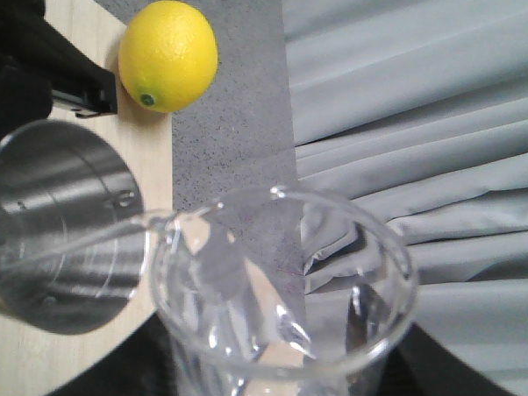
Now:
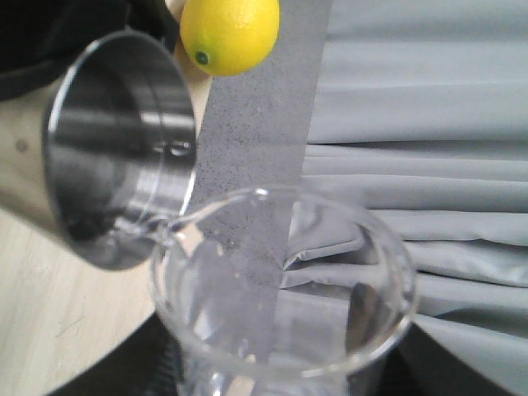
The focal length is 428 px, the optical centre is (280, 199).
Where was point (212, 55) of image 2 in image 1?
[156, 94]
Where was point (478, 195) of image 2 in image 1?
[475, 149]
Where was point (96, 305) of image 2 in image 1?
hidden
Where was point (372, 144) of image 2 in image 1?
[358, 128]
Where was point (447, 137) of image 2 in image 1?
[430, 100]
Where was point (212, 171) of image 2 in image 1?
[200, 202]
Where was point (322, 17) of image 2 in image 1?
[275, 21]
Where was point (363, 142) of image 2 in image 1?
[349, 129]
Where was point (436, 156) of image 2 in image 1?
[423, 122]
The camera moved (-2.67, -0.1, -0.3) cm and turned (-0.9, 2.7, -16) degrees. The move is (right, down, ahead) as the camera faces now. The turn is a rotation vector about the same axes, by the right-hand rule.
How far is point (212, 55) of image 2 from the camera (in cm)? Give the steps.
In image 1: (156, 94)
Lens distortion: small
Corrected for the turn = (156, 94) rotated by (0.9, -2.7, 16) degrees = (169, 52)
Parallax in x = 169 - 212 = -43 px
Pixels from centre = 169 - 280 = -111 px
Depth = (focal length × move right - pixels from centre × move ahead) / parallax = (428 × (-2.67) - (-111) × (-0.3)) / (-43) = (-1142.76 - 33.3) / (-43) = -1176.06 / (-43) = 27.4 cm
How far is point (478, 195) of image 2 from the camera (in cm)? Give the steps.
In image 1: (475, 149)
Lens distortion: small
Corrected for the turn = (475, 149) rotated by (0.9, -2.7, 16) degrees = (459, 195)
Parallax in x = 459 - 478 = -19 px
Pixels from centre = 459 - 280 = 179 px
Depth = (focal length × move right - pixels from centre × move ahead) / parallax = (428 × (-2.67) - 179 × (-0.3)) / (-19) = (-1142.76 - (-53.7)) / (-19) = -1089.06 / (-19) = 57.3 cm
